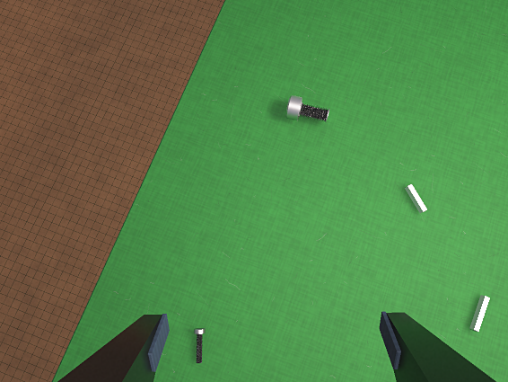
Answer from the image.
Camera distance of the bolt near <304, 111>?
0.406 meters
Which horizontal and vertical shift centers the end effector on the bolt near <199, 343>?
left by 0.072 meters, then down by 0.184 meters
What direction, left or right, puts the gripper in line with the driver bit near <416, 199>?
right
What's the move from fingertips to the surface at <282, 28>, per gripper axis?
right by 0.011 meters, then up by 0.087 meters, then forward by 0.392 meters
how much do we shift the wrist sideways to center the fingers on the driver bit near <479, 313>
right by 0.205 meters
